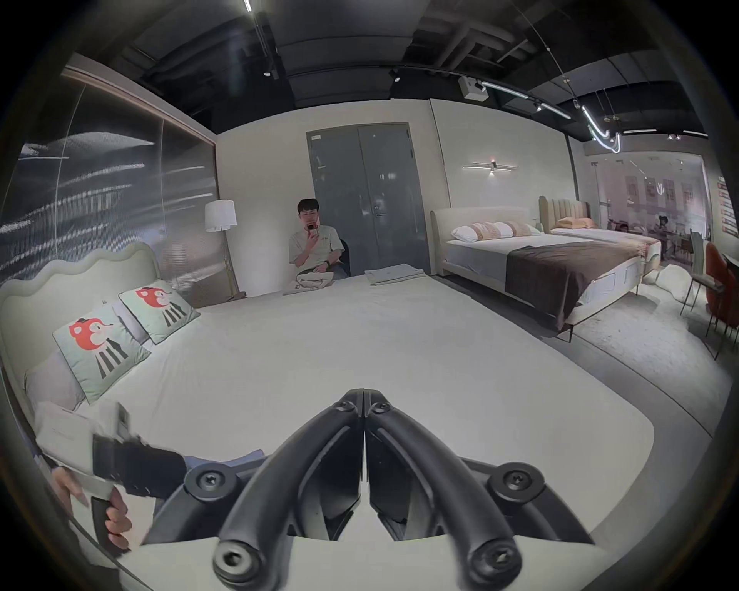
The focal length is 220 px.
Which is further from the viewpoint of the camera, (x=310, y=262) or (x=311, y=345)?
(x=310, y=262)

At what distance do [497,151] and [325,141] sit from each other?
108.66 inches

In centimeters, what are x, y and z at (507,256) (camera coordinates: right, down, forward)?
(114.4, -33.7, 156.1)

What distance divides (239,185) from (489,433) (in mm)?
3432

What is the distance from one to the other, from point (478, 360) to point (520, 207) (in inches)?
150.56

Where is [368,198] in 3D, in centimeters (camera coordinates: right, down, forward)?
(-0.9, -132.9, 276.6)

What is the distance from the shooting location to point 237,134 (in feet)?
7.221

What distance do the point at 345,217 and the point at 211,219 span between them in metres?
1.684

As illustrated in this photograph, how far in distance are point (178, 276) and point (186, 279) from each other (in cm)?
12.1

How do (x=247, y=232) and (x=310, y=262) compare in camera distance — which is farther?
(x=247, y=232)

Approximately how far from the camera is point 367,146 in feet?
8.356

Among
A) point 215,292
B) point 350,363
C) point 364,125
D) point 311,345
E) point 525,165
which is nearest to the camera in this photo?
point 350,363

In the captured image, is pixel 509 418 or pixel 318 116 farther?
pixel 318 116

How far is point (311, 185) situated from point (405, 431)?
306.2cm

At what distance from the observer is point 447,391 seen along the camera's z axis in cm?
35.7

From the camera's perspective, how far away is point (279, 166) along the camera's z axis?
2465 millimetres

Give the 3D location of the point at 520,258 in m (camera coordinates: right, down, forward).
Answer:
(1.160, -0.294, 1.404)

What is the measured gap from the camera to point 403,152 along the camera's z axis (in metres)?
2.629

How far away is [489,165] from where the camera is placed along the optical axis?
2.769m

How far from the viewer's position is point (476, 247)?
208.4 cm

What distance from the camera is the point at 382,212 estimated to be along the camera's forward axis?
111.85 inches

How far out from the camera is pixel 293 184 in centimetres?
256.7

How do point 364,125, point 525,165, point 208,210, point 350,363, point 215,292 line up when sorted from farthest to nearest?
point 525,165 > point 364,125 > point 215,292 > point 208,210 > point 350,363
